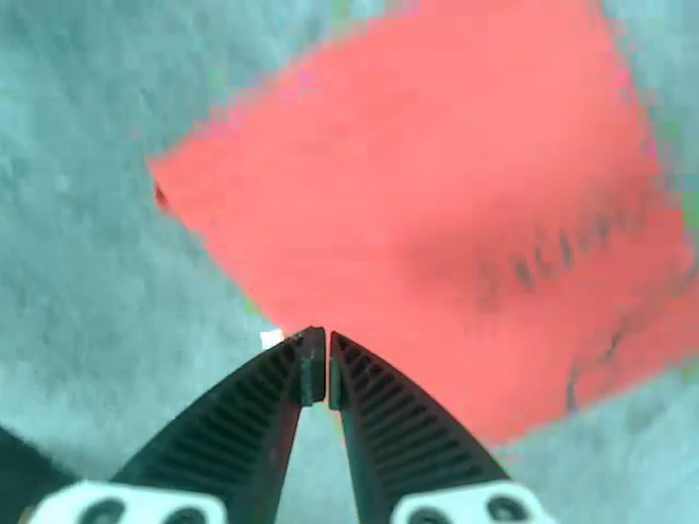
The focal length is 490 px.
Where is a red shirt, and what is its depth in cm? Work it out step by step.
Location: (437, 209)
Edge pixels: (262, 312), (648, 133)
Size in pixels = √((648 − 262)² + (312 − 133)²) = 425 px
True size ≈ 16.4 cm
Distance from the camera = focal length × true size / size in pixels = 490 × 16.4 / 425 = 18.9 cm
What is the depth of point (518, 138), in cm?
17.9
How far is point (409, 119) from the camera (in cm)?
17.6
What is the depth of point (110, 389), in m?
0.238
